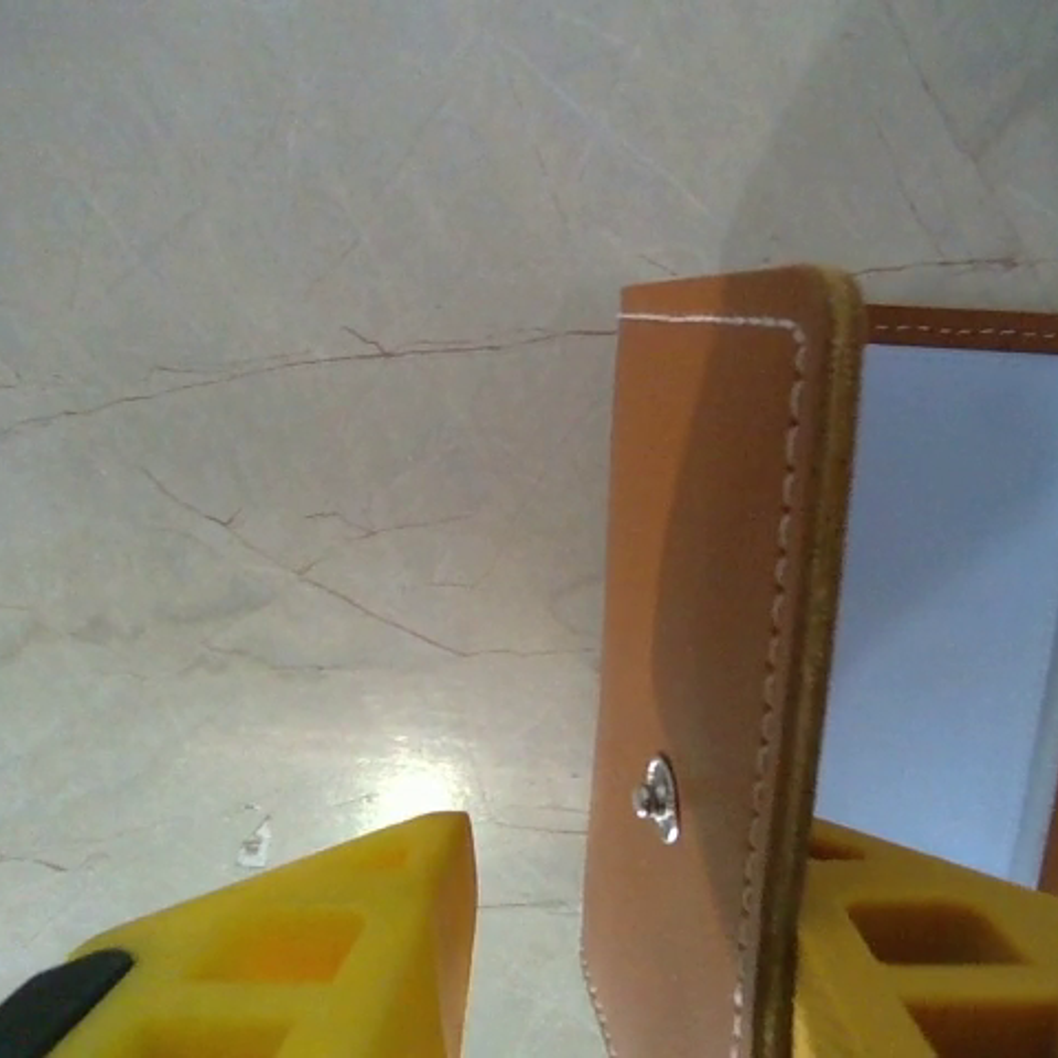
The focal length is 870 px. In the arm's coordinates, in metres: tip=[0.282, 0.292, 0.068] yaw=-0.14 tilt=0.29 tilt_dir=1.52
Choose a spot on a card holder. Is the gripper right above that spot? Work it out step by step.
Card holder: at (710, 706)
Where the gripper would land: (606, 705)
Offset right in the image ≈ 0.010 m
Offset up in the image ≈ 0.021 m
Image right, in the arm's axes = (cos(yaw), sin(yaw)) = (cos(-0.14), sin(-0.14)) = (0.990, -0.140)
Image up, in the arm's axes = (-sin(yaw), cos(yaw)) = (0.140, 0.990)
Move = offset right × image right + offset up × image up = 0.010 × (0.990, -0.140) + 0.021 × (0.140, 0.990) = (0.013, 0.019) m
Goal = tip + move = (0.282, 0.292) + (0.013, 0.019) = (0.295, 0.311) m
Distance to move = √(0.013² + 0.019²) = 0.023 m
Lined up (within 0.02 m)? 0.023 ≥ 0.02, so no
